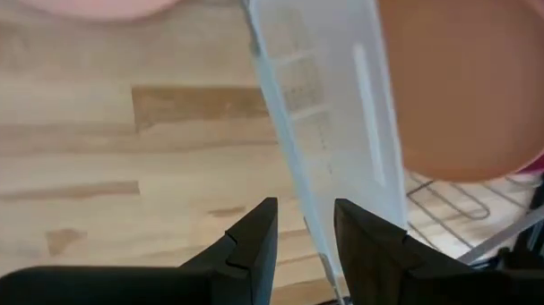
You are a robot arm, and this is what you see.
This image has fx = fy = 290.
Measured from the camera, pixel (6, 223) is 261 millimeters away.
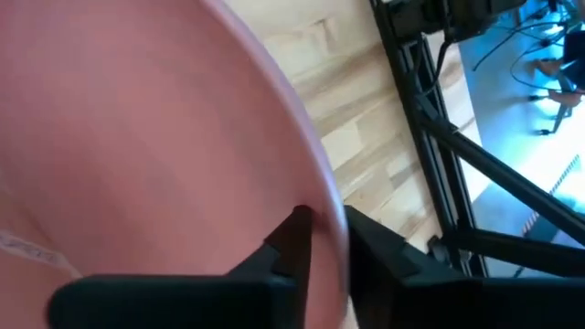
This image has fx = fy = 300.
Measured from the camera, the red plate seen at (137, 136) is 134 millimeters away.
